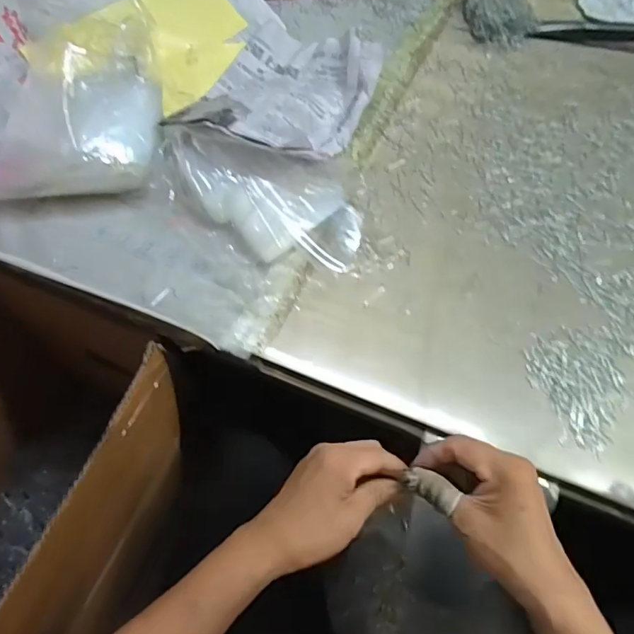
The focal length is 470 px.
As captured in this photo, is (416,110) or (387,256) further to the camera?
(416,110)

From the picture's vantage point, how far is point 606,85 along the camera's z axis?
0.675 meters

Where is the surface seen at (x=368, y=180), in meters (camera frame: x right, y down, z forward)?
(0.063, -0.166, 0.573)

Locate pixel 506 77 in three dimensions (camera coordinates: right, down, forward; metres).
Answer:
(0.272, -0.343, 0.674)

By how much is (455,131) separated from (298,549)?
21.08 inches

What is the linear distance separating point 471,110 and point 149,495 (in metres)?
0.644

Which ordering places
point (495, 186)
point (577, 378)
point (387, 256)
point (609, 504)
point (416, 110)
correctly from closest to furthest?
point (609, 504) → point (577, 378) → point (387, 256) → point (495, 186) → point (416, 110)

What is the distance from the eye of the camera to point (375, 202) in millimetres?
555

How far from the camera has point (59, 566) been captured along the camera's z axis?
0.418 m

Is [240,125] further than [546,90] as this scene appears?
No

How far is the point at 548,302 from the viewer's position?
0.480 m

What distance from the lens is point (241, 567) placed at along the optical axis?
0.313 meters

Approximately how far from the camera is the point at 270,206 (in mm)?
516

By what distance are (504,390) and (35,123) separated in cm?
60.0

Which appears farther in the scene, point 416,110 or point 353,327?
point 416,110

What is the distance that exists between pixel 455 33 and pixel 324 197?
1.359ft

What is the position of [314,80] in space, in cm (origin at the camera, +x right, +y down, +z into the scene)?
(-0.3, -33.2, 66.0)

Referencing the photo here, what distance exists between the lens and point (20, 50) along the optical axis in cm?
62.1

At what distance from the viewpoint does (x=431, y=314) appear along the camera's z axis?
479 mm

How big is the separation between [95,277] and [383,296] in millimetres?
304

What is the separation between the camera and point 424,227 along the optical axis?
0.537 meters

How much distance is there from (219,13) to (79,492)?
65.5 centimetres

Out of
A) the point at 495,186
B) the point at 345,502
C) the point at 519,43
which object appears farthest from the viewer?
the point at 519,43
